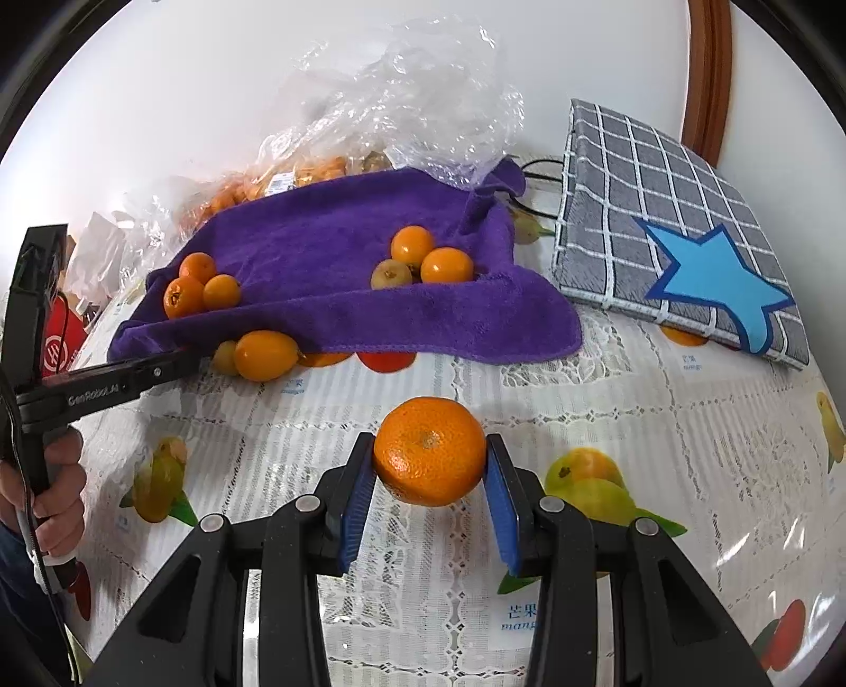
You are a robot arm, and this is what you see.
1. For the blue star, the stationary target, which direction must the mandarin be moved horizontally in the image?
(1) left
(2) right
2
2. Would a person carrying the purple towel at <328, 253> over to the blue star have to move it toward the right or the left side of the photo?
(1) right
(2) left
1
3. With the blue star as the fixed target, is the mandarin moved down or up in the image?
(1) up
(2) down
1
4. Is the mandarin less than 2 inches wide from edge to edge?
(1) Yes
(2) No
1
